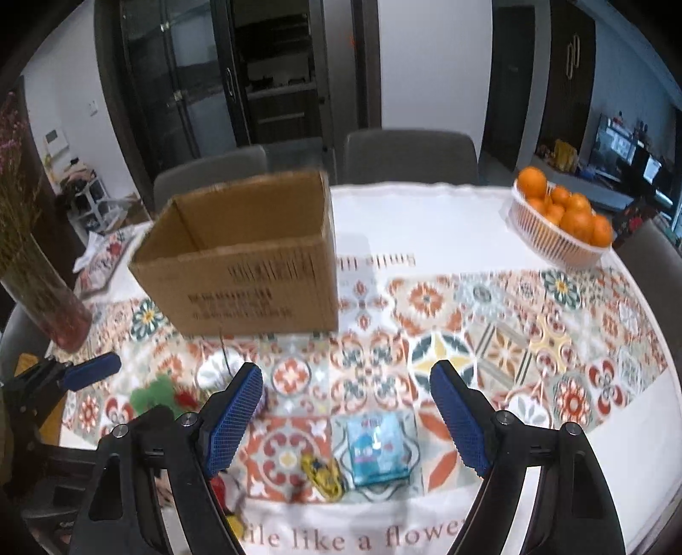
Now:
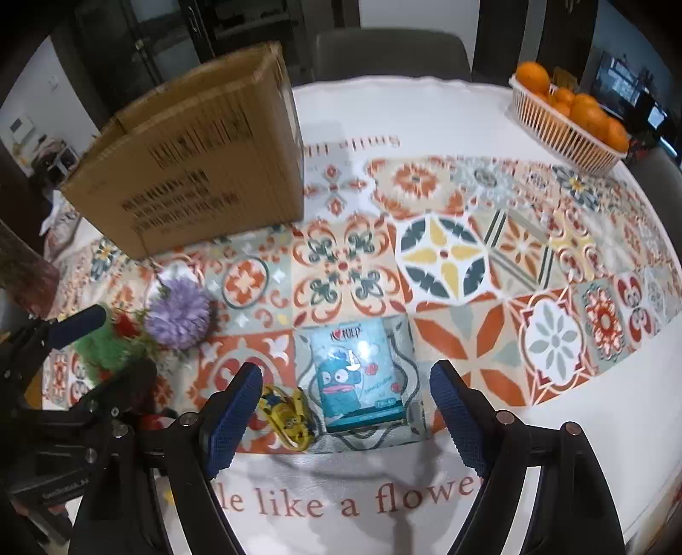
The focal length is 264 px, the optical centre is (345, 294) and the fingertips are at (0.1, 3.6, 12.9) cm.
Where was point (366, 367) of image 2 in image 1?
[384, 445]
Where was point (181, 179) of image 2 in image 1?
[249, 292]
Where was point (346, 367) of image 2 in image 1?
[371, 445]
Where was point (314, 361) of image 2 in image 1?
[347, 440]
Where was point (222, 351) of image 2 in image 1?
[271, 427]
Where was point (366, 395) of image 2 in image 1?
[384, 464]
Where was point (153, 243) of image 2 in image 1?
[206, 328]
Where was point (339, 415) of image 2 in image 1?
[364, 476]
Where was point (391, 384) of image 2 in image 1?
[401, 457]
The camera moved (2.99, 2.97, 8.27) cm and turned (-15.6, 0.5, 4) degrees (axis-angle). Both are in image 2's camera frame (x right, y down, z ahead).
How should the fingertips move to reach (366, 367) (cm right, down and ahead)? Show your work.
Match in image 1: (384, 445)
Lens distortion: too large to triangulate
Depth ≈ 16.5 cm
Right of the camera ≈ 1.4 cm
Down from the camera ≈ 4.7 cm
Offset = (right, down, depth) − fingertips = (1.4, 4.7, 16.5) − (0.1, 3.6, 12.9) = (1.3, 1.1, 3.6) cm
Is that point where the fingertips would close? no
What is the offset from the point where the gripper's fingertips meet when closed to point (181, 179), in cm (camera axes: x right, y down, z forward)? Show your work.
Match in image 1: (249, 292)
Lens distortion: too large to triangulate
Depth ≈ 16.9 cm
Right of the camera ≈ -13.3 cm
Down from the camera ≈ -9.3 cm
Offset = (right, down, depth) − fingertips = (-13.3, -9.3, 16.9) − (0.1, 3.6, 12.9) = (-13.4, -12.9, 4.0) cm
Is that point where the fingertips would close? no
